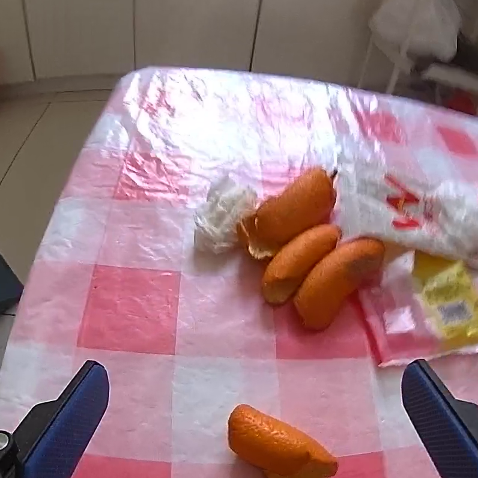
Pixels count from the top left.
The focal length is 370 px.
**Question:** To move the pink checked cloth at (148,304) onto the spot where the loose orange peel at (280,449) is, which way and how far in camera left/right, up/down and forward/back? Use centimeters.
**Answer:** 7.2 cm to the right, 5.7 cm down, 5.9 cm back

**Question:** Someone wants to drag the crumpled white tissue to the pink checked cloth at (148,304). Do they drag it right or left in the picture?
**Answer:** left

**Question:** Up or down in the image: which way must the pink checked cloth at (148,304) move to reach the crumpled white tissue?
**Answer:** up

**Question:** If a person carried the loose orange peel to the crumpled white tissue, would they be moving it farther from the camera or closer to the camera?
**Answer:** farther

